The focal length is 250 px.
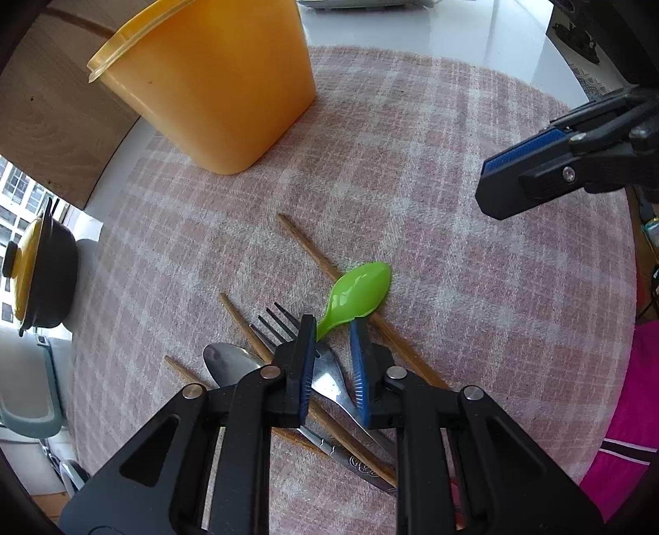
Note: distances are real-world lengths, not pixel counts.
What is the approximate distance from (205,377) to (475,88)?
0.32 meters

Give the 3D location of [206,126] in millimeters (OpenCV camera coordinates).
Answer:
(-77, -82, 127)

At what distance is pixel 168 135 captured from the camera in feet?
0.45

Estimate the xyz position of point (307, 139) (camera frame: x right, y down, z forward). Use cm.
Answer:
(-1.8, -9.2, 17.8)

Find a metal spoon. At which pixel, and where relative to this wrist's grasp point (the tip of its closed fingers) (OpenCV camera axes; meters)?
[231, 362], offset (-0.057, 0.024, -0.001)

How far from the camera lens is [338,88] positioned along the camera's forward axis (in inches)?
7.62

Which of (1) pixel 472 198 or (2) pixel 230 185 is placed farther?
(2) pixel 230 185

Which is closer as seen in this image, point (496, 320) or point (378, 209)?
point (496, 320)

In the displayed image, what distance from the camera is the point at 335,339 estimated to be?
0.438ft

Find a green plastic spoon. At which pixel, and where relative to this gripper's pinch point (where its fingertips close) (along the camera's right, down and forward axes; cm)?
[360, 293], offset (1.5, -1.8, -0.3)

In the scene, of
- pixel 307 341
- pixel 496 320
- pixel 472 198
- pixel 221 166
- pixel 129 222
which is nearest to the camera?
pixel 307 341

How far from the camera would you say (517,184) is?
0.234 ft

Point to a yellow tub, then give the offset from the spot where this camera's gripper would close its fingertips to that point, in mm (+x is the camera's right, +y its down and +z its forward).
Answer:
[218, 82], offset (-63, -134, -24)

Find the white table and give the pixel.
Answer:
(473,37)

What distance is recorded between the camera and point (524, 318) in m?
0.11

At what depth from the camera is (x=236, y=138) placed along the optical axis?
14.9cm

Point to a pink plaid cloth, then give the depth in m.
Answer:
[453,246], 0.135 m

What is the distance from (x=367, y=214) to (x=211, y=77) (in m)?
0.12

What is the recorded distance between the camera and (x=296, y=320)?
0.452ft

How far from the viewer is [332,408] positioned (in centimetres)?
12.1

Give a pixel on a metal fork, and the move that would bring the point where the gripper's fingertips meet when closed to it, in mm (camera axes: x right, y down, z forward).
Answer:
[280, 324], offset (-28, 2, 9)

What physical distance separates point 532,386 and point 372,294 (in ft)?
0.38

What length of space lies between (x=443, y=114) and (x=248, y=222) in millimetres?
172
